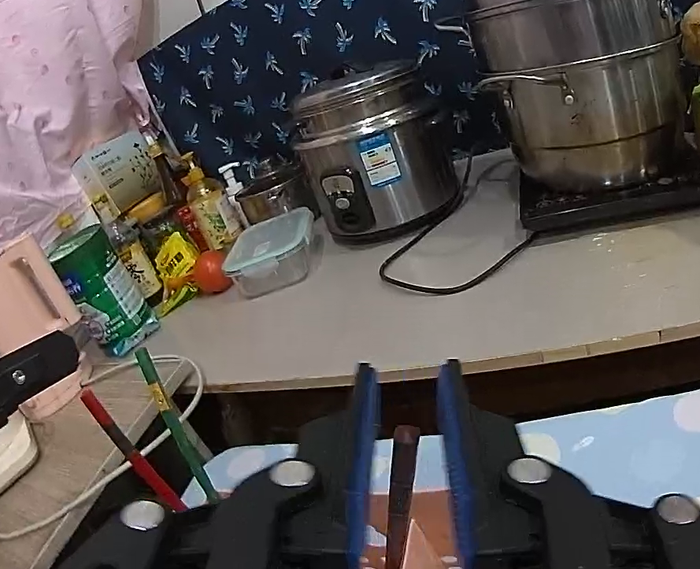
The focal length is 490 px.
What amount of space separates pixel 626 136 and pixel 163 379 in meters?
0.657

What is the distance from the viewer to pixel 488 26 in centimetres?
53.0

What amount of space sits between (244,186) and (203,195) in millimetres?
116

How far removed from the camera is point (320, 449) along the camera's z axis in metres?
0.091

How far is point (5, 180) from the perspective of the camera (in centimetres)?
75.2

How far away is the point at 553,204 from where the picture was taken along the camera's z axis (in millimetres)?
586

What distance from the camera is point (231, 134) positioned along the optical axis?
113.0 cm

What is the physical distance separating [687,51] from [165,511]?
0.781 metres

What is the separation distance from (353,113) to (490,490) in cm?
68.6

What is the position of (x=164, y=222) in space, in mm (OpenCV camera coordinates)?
(-384, -123, 952)

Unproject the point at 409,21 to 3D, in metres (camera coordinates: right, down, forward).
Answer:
(0.103, -0.503, 0.835)

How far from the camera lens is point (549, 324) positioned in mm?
459

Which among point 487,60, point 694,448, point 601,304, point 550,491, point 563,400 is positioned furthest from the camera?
point 487,60

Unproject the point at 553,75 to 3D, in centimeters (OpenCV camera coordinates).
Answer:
(22.8, -23.9, 48.5)

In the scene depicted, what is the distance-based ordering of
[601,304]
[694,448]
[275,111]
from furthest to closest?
[275,111], [601,304], [694,448]

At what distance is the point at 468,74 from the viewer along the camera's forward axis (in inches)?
34.23

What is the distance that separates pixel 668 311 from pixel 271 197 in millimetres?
773

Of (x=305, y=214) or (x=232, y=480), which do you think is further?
(x=305, y=214)

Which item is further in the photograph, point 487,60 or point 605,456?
point 487,60

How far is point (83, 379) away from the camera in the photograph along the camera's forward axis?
0.679 meters

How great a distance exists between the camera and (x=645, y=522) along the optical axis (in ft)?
0.208

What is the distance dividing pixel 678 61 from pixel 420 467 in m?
0.570

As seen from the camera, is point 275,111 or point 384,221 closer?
point 384,221
